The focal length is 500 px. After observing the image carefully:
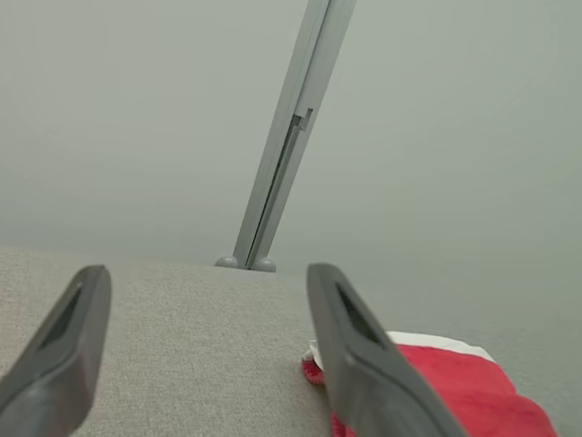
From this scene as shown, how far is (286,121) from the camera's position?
0.753 metres

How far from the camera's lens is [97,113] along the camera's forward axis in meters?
0.641

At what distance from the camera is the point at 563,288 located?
110.0 cm

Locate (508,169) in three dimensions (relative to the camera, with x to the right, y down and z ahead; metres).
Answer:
(0.377, -0.087, 0.925)

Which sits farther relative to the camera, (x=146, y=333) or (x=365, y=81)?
(x=365, y=81)

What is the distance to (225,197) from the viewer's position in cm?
76.9

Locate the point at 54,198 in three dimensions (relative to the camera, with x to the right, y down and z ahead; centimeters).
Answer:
(-33.4, -2.8, 66.7)

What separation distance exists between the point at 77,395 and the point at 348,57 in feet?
2.395

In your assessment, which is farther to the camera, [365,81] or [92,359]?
[365,81]

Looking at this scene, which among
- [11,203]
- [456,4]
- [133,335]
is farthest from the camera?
[456,4]

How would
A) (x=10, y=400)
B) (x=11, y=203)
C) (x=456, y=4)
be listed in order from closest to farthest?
(x=10, y=400) → (x=11, y=203) → (x=456, y=4)

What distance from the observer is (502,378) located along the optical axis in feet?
1.199

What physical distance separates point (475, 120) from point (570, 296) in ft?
1.620

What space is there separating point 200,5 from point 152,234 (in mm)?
340

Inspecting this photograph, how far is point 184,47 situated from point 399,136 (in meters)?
0.378

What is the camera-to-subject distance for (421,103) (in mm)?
817

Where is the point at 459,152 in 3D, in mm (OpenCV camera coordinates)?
(280, -110, 880)

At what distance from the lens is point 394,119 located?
32.09 inches

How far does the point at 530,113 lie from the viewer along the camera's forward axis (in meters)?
0.884

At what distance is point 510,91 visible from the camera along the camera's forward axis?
854 millimetres

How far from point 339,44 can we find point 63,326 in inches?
28.01

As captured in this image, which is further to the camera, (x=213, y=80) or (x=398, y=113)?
(x=398, y=113)
